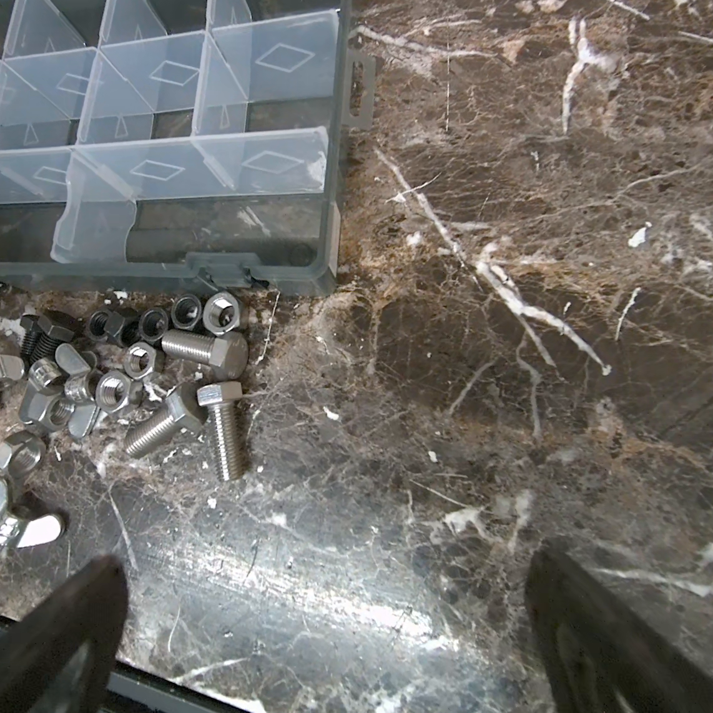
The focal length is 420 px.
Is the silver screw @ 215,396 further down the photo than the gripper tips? No.
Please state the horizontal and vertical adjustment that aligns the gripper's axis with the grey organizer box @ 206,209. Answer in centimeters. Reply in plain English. The in-plane displacement from the gripper axis to the grey organizer box @ 206,209 amounts to 7.7 centimeters left and 3.1 centimeters up.
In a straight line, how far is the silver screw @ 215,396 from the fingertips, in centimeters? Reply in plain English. The separation between the fingertips and the silver screw @ 215,396 measures 14.5 centimeters.
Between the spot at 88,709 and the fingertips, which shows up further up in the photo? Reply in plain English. In the photo, the fingertips appear further up.
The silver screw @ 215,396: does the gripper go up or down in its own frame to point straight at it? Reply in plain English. In gripper coordinates, the vertical direction toward the silver screw @ 215,396 is down.
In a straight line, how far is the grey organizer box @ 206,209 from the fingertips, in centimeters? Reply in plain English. The separation between the fingertips and the grey organizer box measures 23.6 centimeters.
